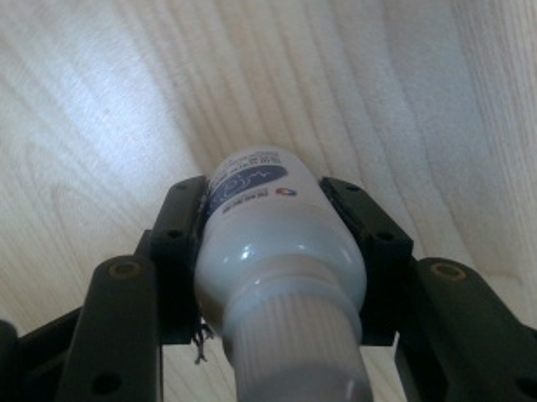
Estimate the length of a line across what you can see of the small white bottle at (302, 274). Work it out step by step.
Real span ≈ 3.2 cm
Endpoints: (194, 280), (364, 271)
Apparent span = √((364 − 194)² + (280 − 271)²) = 170 px
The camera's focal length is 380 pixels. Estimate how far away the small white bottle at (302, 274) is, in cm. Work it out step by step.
Distance = focal length × real span / apparent span = 380 × 3.2 / 170 = 7.2 cm
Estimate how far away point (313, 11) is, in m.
0.11
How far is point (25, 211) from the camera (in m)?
0.13
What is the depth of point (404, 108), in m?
0.12
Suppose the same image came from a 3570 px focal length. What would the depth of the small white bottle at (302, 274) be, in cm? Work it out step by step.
Distance = focal length × real span / apparent span = 3570 × 3.2 / 170 = 67.2 cm
